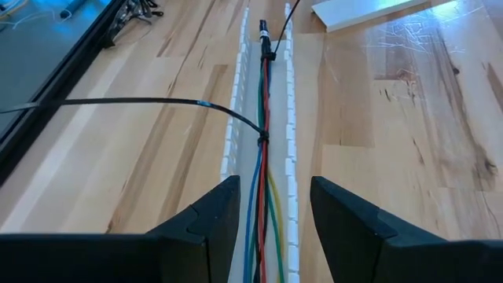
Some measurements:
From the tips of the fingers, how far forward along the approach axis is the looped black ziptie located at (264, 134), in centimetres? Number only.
13.5
